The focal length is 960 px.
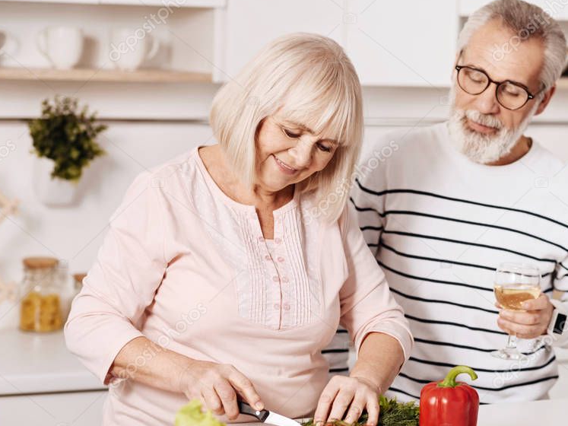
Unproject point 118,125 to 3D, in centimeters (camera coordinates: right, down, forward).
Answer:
(-45, -24, 262)

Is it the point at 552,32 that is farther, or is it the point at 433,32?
the point at 433,32

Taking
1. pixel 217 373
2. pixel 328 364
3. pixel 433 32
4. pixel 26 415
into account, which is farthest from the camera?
pixel 433 32

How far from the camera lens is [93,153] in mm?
2516

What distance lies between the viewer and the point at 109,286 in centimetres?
153

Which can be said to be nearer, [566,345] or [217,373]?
[217,373]

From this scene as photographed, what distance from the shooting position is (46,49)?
2.44 metres

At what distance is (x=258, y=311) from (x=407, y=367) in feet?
1.57

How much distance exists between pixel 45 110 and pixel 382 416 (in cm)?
136

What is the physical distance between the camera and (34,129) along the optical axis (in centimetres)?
246

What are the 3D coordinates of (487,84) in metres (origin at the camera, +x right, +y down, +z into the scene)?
(0.39, -0.25, 1.82)

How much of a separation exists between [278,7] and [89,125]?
0.59m

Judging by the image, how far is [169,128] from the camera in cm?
266

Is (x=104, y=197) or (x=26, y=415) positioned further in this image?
(x=104, y=197)

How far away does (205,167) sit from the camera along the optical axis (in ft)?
5.35

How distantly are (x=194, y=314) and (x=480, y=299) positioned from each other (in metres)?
0.62

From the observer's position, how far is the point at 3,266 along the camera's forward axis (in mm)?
2584

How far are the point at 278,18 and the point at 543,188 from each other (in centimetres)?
87

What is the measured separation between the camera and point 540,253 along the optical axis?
1890mm

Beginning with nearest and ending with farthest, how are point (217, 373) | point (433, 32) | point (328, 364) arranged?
1. point (217, 373)
2. point (328, 364)
3. point (433, 32)

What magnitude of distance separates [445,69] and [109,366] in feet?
4.80

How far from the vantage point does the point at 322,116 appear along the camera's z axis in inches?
58.9

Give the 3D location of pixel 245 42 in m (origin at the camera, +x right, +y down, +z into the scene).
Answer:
(-0.10, -0.43, 2.43)
